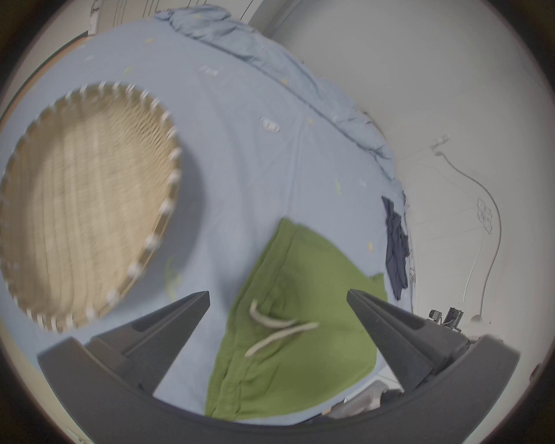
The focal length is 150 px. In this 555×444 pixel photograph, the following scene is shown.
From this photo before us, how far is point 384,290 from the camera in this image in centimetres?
39.8

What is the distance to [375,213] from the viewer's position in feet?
1.685

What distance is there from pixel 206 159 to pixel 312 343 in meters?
0.345

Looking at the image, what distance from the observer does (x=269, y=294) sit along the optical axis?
0.617 ft

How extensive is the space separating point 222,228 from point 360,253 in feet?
1.199

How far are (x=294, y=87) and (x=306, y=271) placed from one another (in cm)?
58.7

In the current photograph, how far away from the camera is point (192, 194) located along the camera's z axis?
0.608 ft

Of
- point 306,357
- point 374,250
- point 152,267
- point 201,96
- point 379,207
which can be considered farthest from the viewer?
point 379,207

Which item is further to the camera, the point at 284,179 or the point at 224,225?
the point at 284,179

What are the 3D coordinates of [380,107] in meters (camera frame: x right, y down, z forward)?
(1.014, -1.134, 1.076)

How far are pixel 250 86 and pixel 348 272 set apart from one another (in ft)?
1.664

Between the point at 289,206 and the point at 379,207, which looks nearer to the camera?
the point at 289,206

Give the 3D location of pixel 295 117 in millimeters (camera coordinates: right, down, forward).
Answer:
(50, -297, 375)

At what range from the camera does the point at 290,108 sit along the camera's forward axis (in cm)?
37.6

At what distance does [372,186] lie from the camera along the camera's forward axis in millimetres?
570

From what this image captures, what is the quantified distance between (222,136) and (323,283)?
30.8 cm

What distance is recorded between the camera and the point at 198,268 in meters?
0.170

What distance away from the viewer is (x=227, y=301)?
17.8 centimetres

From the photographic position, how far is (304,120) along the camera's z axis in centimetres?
39.6

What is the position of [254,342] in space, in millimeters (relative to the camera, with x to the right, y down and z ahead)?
(-30, 153, 155)

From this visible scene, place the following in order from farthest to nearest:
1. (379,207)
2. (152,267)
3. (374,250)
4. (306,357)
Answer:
(379,207) → (374,250) → (306,357) → (152,267)

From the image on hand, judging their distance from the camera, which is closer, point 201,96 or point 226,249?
point 226,249

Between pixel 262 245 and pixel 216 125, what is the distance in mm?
226
